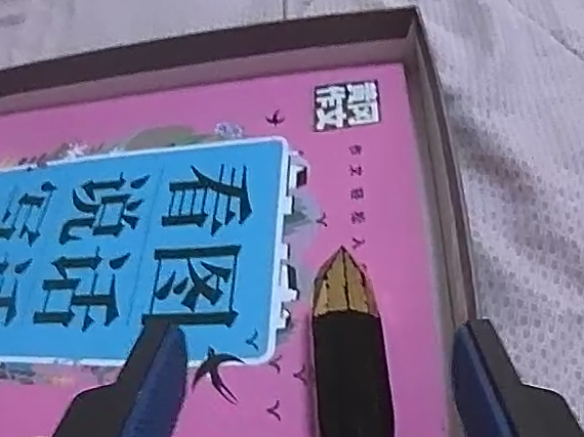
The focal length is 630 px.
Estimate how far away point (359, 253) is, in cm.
23.9
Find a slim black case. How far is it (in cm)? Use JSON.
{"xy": [352, 409], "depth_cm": 17.4}
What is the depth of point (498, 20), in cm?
32.7
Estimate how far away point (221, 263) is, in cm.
24.5
